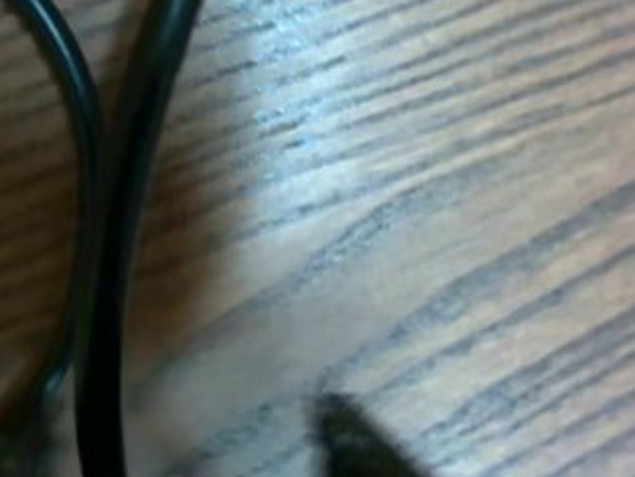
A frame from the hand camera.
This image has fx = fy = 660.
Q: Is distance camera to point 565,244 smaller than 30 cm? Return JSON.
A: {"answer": true}
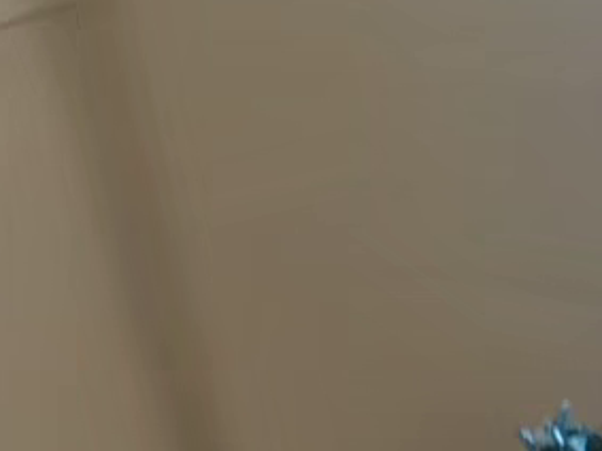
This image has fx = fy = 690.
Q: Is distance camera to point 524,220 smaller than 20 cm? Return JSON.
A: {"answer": false}
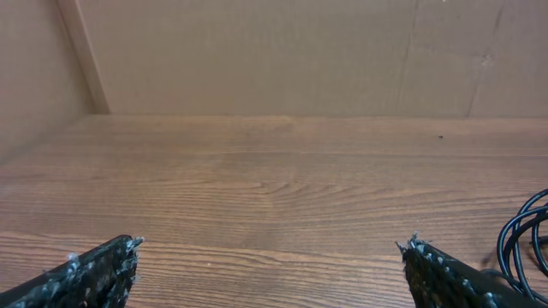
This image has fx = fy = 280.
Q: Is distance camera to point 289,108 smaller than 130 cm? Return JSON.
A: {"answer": true}
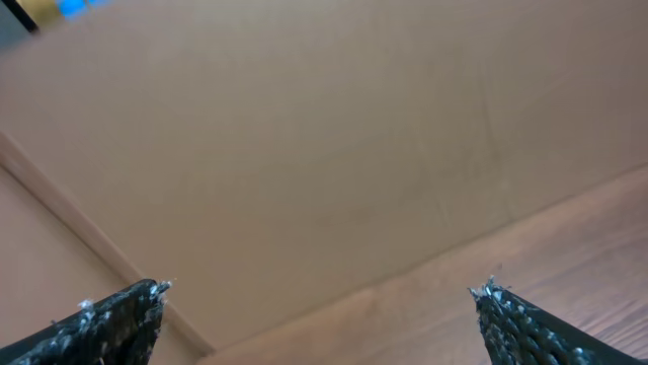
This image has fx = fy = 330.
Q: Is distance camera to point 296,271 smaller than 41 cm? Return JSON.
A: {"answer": false}
